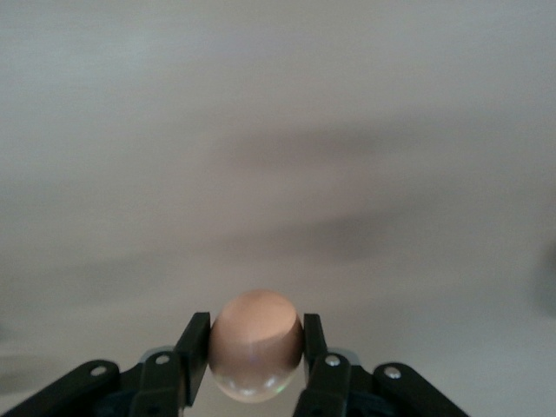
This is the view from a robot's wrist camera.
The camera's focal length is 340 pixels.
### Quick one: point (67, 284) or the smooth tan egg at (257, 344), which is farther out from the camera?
It's point (67, 284).

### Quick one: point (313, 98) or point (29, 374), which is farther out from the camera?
It's point (29, 374).

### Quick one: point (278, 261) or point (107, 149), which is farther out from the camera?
It's point (278, 261).

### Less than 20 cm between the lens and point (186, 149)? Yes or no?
no

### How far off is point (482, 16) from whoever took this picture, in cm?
Close to 26.7 cm.

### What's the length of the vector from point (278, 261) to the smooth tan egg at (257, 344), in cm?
The distance is about 18.4 cm.

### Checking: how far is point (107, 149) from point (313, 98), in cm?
My estimate is 17.2 cm.

